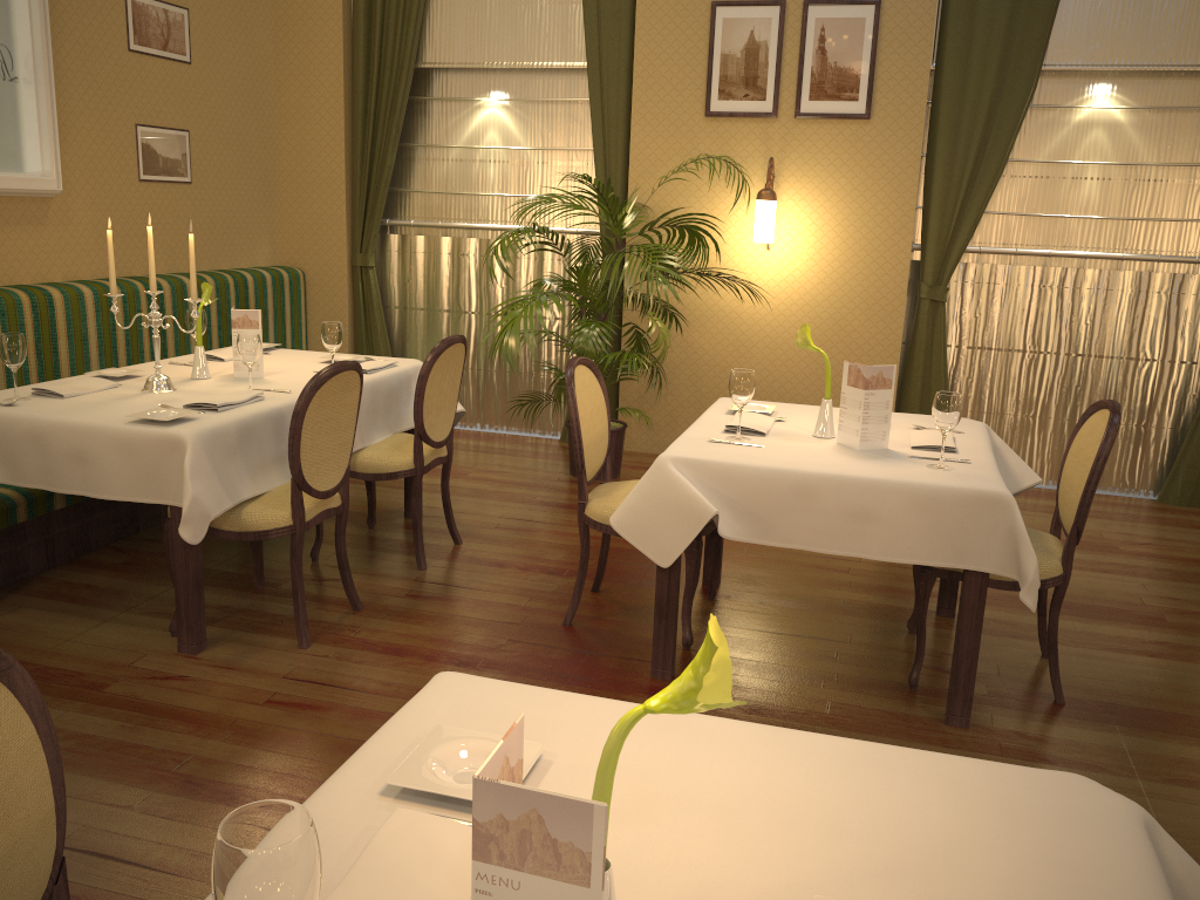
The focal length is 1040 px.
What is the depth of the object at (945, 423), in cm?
312.2
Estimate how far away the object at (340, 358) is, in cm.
468.9
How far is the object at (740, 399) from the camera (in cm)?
340.9
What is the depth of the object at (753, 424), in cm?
362.2
